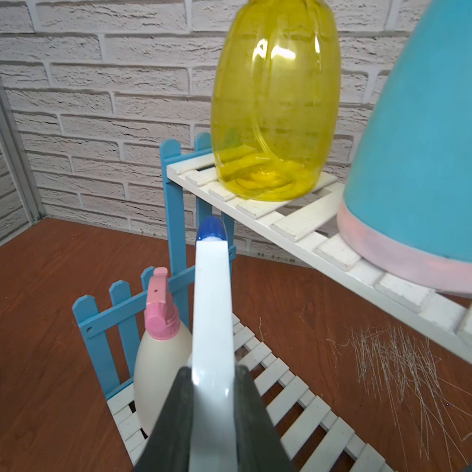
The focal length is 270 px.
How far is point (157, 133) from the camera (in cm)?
56.7
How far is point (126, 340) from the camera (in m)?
0.318
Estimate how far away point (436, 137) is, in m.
0.100
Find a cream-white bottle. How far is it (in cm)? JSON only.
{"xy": [164, 351], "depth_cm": 25.9}
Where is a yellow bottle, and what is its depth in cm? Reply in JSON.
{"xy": [277, 89], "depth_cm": 15.5}
